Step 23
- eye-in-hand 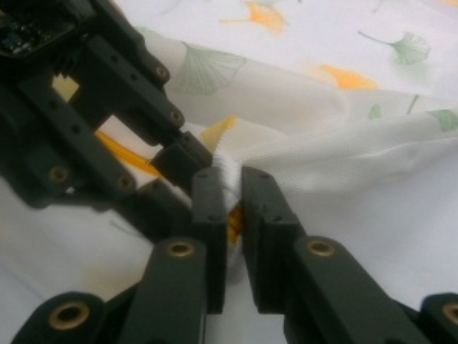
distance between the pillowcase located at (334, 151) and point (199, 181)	9.1 cm.
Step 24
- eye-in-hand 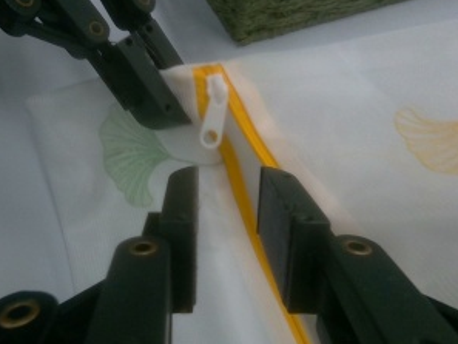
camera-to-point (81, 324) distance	5.8 cm.
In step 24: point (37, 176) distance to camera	17.0 cm.
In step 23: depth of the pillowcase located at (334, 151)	16.6 cm.
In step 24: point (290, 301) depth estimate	7.5 cm.
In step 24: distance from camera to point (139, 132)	18.5 cm.
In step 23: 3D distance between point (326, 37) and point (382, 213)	18.3 cm.
